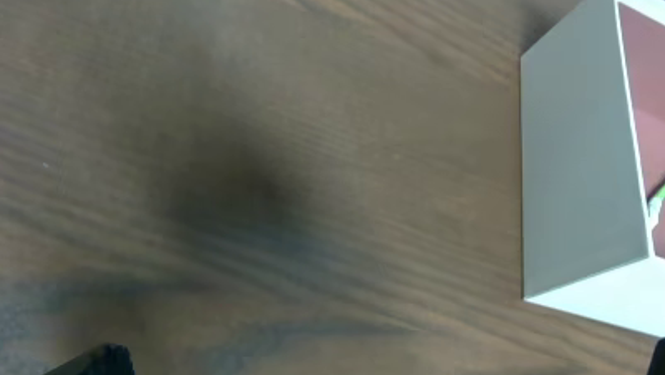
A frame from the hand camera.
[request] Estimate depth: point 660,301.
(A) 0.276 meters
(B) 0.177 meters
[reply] A
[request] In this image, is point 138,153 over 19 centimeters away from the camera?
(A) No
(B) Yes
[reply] B
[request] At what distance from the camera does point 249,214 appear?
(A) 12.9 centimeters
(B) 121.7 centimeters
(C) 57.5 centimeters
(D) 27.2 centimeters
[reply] D
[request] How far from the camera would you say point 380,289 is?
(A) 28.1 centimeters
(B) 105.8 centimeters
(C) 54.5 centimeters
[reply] A
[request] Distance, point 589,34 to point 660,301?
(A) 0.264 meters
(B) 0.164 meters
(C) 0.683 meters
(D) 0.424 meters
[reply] B
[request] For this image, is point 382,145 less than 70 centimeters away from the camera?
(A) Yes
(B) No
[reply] A
